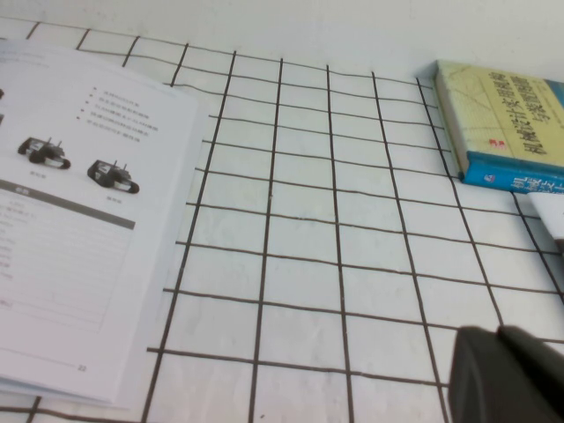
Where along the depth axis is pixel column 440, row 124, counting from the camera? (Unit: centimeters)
50.3 centimeters
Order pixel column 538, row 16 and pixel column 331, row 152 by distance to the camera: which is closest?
pixel column 331, row 152
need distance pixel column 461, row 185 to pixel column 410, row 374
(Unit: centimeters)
19.6 centimeters
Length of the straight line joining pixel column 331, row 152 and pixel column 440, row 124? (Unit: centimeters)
13.0 centimeters
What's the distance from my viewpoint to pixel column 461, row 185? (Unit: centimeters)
43.0 centimeters
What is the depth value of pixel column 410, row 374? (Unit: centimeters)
28.8 centimeters
